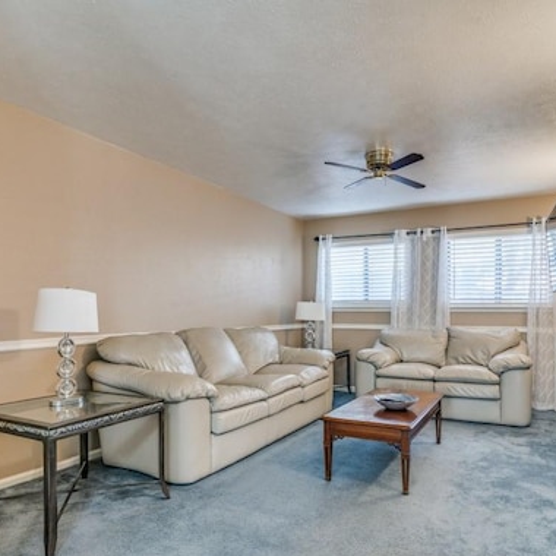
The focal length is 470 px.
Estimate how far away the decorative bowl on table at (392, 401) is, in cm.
330.7
